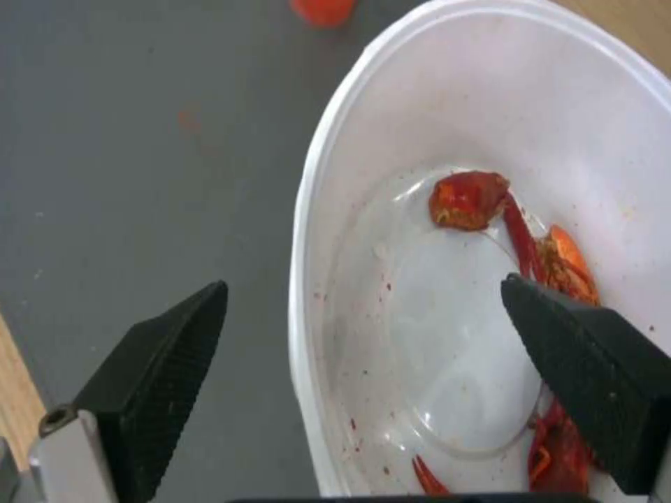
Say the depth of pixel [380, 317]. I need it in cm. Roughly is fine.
22
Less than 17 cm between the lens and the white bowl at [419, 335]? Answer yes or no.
no
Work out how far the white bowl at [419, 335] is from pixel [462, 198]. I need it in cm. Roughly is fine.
7
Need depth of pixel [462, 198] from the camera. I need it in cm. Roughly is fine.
23
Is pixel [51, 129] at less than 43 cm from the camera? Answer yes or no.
yes
